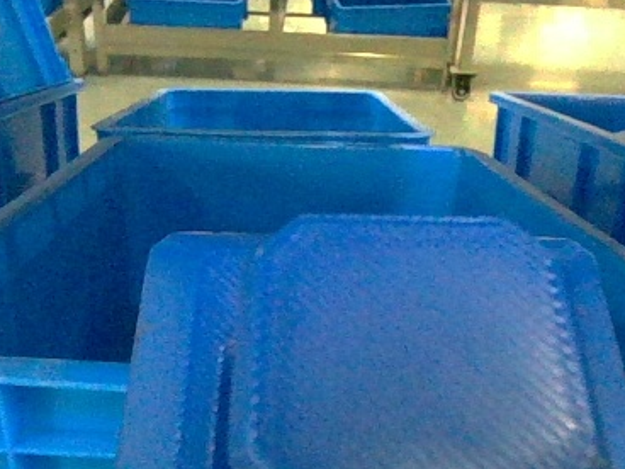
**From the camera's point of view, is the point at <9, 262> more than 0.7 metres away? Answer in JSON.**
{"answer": false}

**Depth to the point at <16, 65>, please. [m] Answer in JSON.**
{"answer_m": 0.799}

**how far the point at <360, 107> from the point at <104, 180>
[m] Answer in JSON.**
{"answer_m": 0.563}

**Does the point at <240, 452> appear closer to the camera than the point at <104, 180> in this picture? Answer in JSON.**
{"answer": true}

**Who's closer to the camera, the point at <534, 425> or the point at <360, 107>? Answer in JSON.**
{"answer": "point at <534, 425>"}

